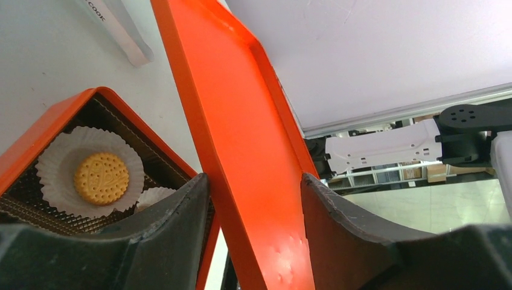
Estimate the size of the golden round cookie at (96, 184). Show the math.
Real span ≈ 4.6 cm
Endpoints: (83, 198), (120, 160)
Span in pixels = sqrt((120 - 83)^2 + (198 - 160)^2) = 53 px
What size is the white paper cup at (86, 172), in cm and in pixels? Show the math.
Real span ≈ 8.8 cm
Endpoints: (41, 183), (140, 159)
Span in pixels = sqrt((140 - 41)^2 + (183 - 159)^2) = 102 px
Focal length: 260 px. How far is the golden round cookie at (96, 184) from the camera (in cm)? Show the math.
Depth = focal length * real span / span in pixels = 260 * 4.6 / 53 = 22.6 cm
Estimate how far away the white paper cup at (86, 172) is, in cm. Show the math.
Depth = focal length * real span / span in pixels = 260 * 8.8 / 102 = 22.4 cm
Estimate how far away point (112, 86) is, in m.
0.285
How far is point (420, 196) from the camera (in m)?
3.924
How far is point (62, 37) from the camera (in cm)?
24.4
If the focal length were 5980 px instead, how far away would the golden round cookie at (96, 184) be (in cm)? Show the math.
Depth = focal length * real span / span in pixels = 5980 * 4.6 / 53 = 519.0 cm
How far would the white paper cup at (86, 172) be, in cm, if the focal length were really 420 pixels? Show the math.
Depth = focal length * real span / span in pixels = 420 * 8.8 / 102 = 36.2 cm
